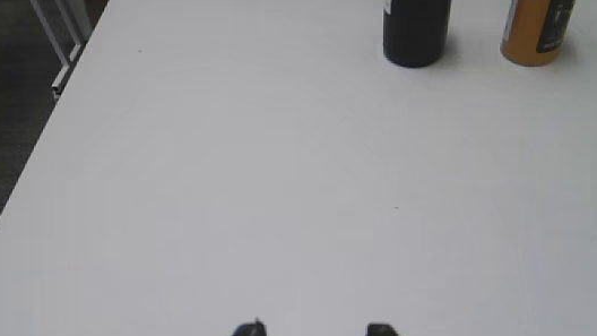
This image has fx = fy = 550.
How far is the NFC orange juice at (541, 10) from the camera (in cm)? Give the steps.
Physical size: about 5.0 cm
Opposite edges: (511, 4), (570, 17)
Size in pixels = sqrt((570 - 511)^2 + (17 - 4)^2) = 60 px
Distance = focal length * physical size / size in pixels = 550 * 5.0 / 60 = 45.8 cm
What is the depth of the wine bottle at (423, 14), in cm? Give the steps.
Physical size: about 5.7 cm
Opposite edges: (383, 12), (449, 16)
Size in pixels = sqrt((449 - 383)^2 + (16 - 12)^2) = 66 px
Distance = focal length * physical size / size in pixels = 550 * 5.7 / 66 = 47.5 cm
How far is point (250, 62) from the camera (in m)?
0.546
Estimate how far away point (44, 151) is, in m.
0.483
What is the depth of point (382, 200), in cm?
42.1
